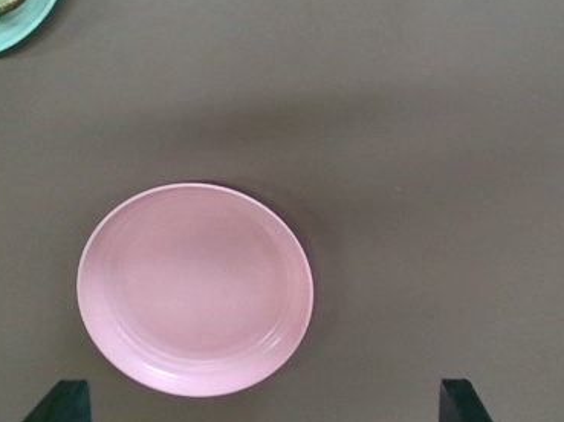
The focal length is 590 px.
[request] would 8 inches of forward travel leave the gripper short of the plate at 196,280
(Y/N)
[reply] Y
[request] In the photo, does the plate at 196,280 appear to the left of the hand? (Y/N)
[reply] Y
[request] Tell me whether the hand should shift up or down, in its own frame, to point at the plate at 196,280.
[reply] down
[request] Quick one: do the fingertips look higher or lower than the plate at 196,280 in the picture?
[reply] lower
